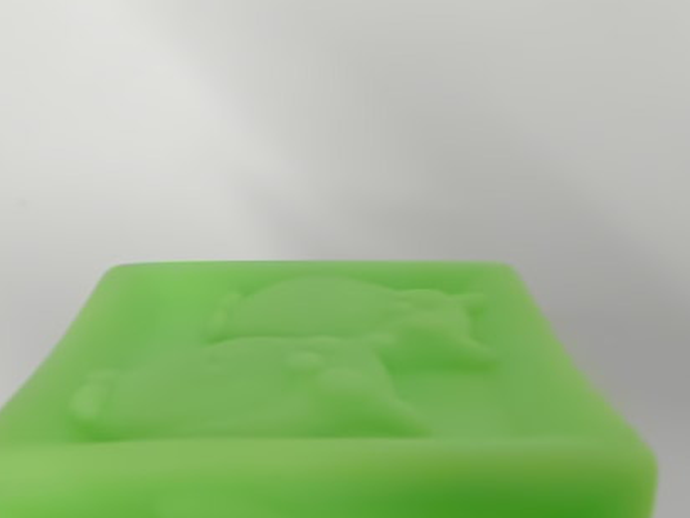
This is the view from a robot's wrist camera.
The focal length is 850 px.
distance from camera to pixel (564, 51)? 18.7cm
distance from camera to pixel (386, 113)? 18.9cm
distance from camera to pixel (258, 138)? 18.9cm
